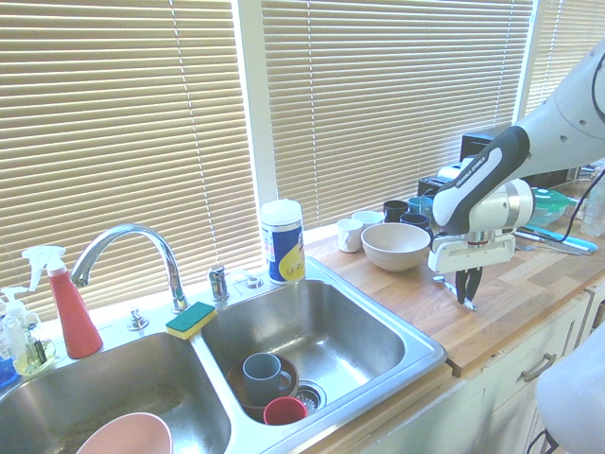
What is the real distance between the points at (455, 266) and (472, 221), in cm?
18.9
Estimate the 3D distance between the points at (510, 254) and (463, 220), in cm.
27.3
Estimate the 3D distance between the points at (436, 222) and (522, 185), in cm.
16.0
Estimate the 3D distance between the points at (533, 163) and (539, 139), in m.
0.033
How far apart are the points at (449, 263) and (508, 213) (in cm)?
19.1
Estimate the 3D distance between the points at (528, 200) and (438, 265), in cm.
22.5
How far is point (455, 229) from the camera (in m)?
0.670
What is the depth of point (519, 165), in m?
0.523
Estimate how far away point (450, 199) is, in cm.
65.6
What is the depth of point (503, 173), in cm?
54.2
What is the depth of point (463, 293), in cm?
86.1
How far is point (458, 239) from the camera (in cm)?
80.2
